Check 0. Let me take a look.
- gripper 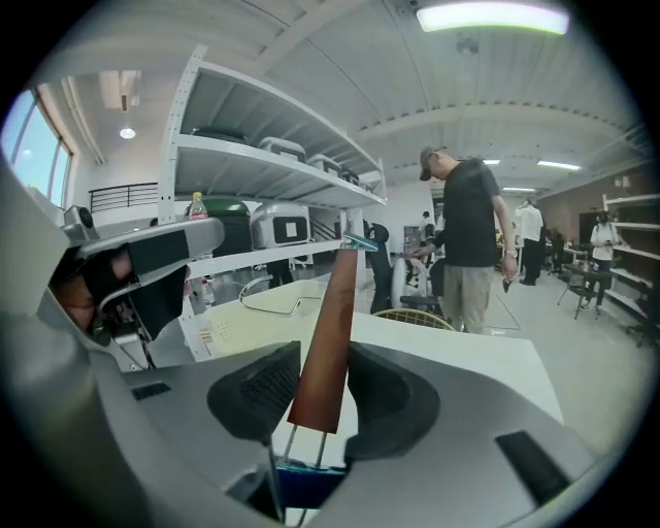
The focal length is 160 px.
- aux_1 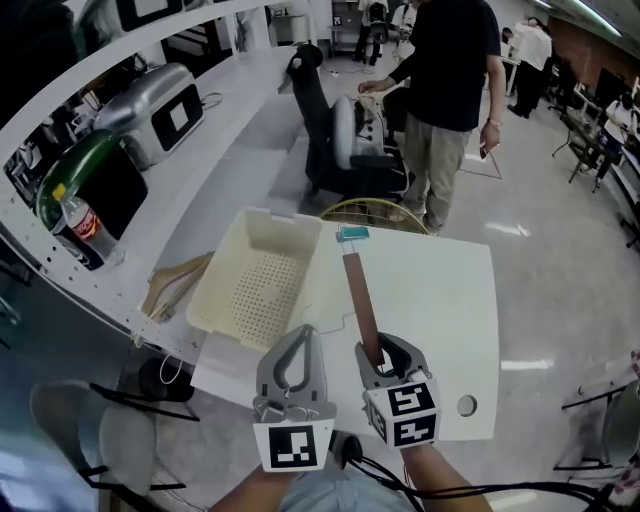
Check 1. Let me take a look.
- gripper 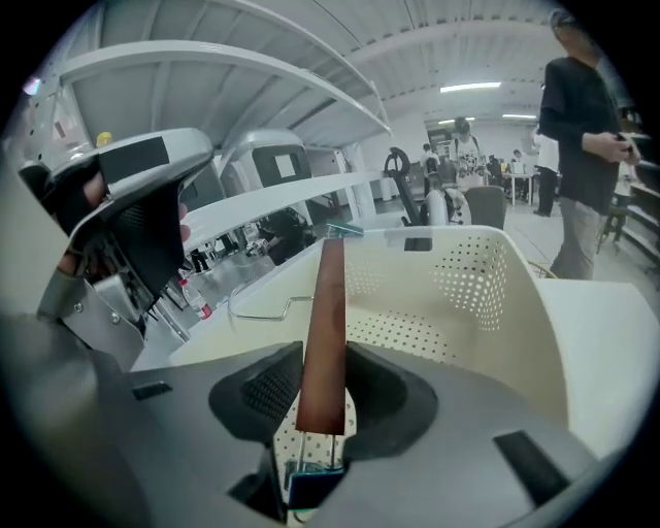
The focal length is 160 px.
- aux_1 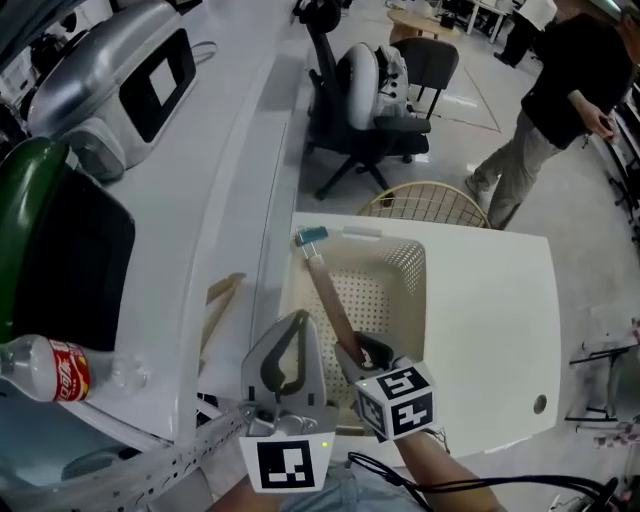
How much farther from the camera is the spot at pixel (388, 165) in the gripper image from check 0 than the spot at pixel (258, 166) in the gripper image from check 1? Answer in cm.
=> 307.0 cm
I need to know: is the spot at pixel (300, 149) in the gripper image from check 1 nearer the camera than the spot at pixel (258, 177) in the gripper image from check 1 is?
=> No
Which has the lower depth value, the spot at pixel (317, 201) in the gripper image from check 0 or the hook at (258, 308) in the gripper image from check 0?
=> The hook at (258, 308) in the gripper image from check 0
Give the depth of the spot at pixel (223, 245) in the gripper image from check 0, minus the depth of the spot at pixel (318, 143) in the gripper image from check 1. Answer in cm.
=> -59.5 cm
